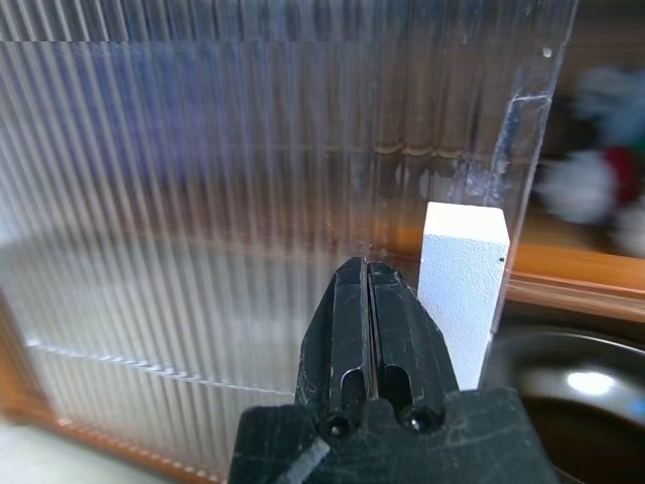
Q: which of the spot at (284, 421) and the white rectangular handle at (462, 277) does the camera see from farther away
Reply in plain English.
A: Between the spot at (284, 421) and the white rectangular handle at (462, 277), the greater distance from the camera belongs to the white rectangular handle at (462, 277).
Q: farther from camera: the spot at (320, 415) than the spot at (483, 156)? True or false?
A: False
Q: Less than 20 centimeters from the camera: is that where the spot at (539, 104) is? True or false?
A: True
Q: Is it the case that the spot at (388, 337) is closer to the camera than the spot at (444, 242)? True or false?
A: True
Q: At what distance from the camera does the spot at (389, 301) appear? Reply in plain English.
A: The spot at (389, 301) is at a depth of 9.2 centimeters.
